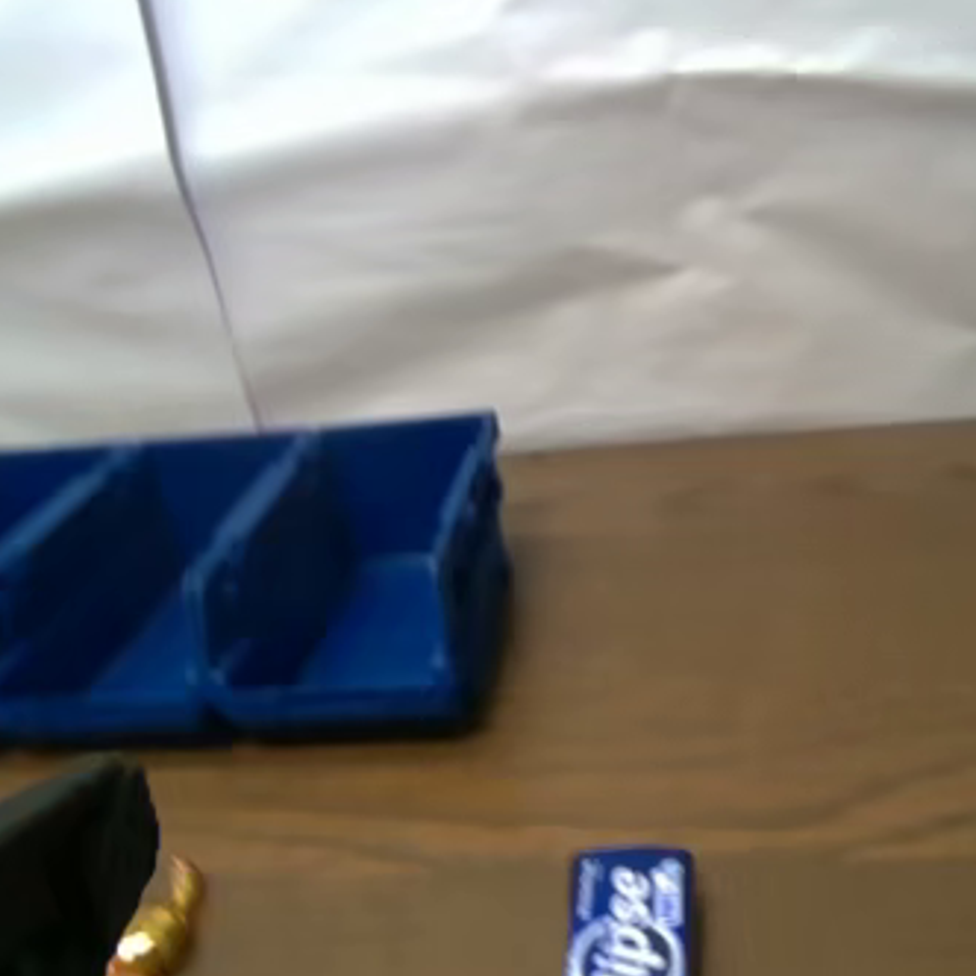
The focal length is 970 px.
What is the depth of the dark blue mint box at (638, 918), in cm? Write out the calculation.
Real size: about 3.5 cm
Endpoints: (571, 918), (692, 918)
Size in pixels = 692 - 571 = 121 px
Distance = focal length * real size / size in pixels = 970 * 3.5 / 121 = 28.1 cm
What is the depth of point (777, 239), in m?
0.561
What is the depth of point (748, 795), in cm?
35.0
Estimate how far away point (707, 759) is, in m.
0.367
